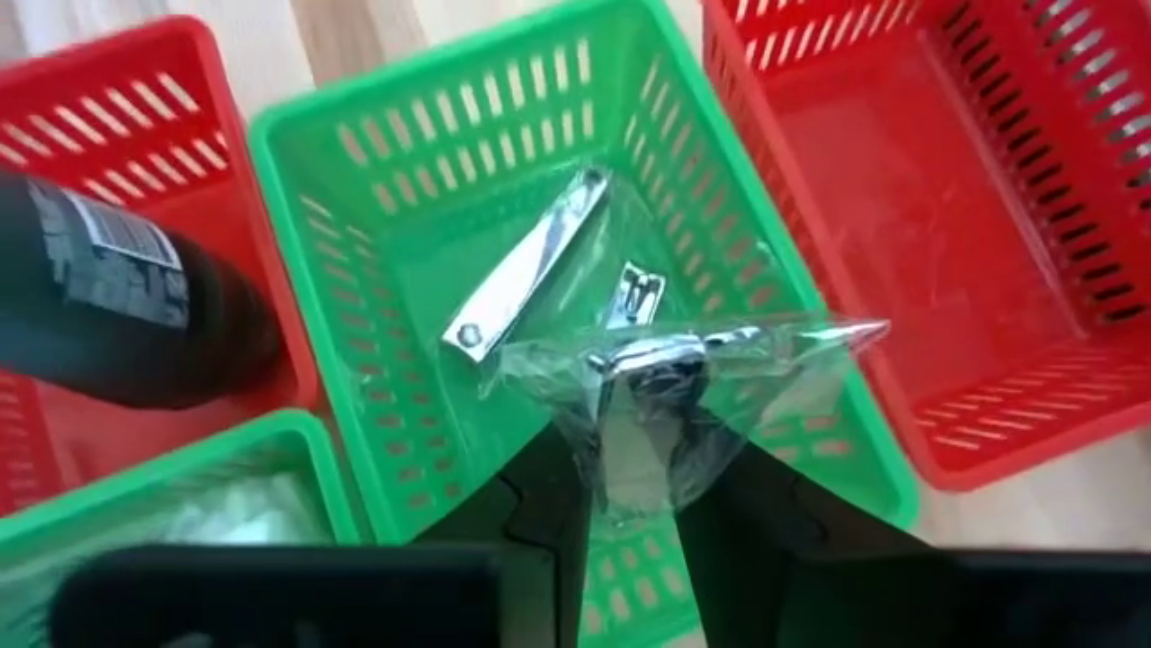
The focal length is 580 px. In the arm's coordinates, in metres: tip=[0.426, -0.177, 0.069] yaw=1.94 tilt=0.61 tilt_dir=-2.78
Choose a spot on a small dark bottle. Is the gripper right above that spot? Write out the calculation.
Small dark bottle: pixel (137, 323)
Going straight down, the gripper lands at: (609, 444)
Gap right in the image ≈ -0.104 m
Gap up in the image ≈ 0.022 m
Image right, in the arm's axes = (cos(yaw), sin(yaw)) = (cos(1.94), sin(1.94)) = (-0.361, 0.933)
Image up, in the arm's axes = (-sin(yaw), cos(yaw)) = (-0.933, -0.361)
Move = gap right · image right + gap up · image up = -0.104 · (-0.361, 0.933) + 0.022 · (-0.933, -0.361) = (0.017, -0.105) m
Target = tip + move = (0.426, -0.177) + (0.017, -0.105) = (0.443, -0.282) m
Length of the move = √(0.017² + (-0.105)²) = 0.106 m
Lined up (within 0.02 m)? 0.106 ≥ 0.02, so no
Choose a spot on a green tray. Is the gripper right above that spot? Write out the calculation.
Green tray: pixel (418, 161)
Going straight down, the gripper lands at: (609, 444)
Gap right in the image ≈ -0.059 m
Gap up in the image ≈ 0.083 m
Image right, in the arm's axes = (cos(yaw), sin(yaw)) = (cos(1.94), sin(1.94)) = (-0.361, 0.933)
Image up, in the arm's axes = (-sin(yaw), cos(yaw)) = (-0.933, -0.361)
Move = gap right · image right + gap up · image up = -0.059 · (-0.361, 0.933) + 0.083 · (-0.933, -0.361) = (-0.056, -0.085) m
Target = tip + move = (0.426, -0.177) + (-0.056, -0.085) = (0.370, -0.262) m
Length of the move = √((-0.056)² + (-0.085)²) = 0.102 m
Lined up (within 0.02 m)? 0.102 ≥ 0.02, so no
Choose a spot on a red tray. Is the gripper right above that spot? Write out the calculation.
Red tray: pixel (941, 117)
Going straight down, the gripper lands at: (609, 444)
Gap right in the image ≈ 0.119 m
Gap up in the image ≈ 0.115 m
Image right, in the arm's axes = (cos(yaw), sin(yaw)) = (cos(1.94), sin(1.94)) = (-0.361, 0.933)
Image up, in the arm's axes = (-sin(yaw), cos(yaw)) = (-0.933, -0.361)
Move = gap right · image right + gap up · image up = 0.119 · (-0.361, 0.933) + 0.115 · (-0.933, -0.361) = (-0.150, 0.070) m
Target = tip + move = (0.426, -0.177) + (-0.150, 0.070) = (0.276, -0.107) m
Length of the move = √((-0.150)² + 0.070²) = 0.166 m
Lined up (within 0.02 m)? 0.166 ≥ 0.02, so no
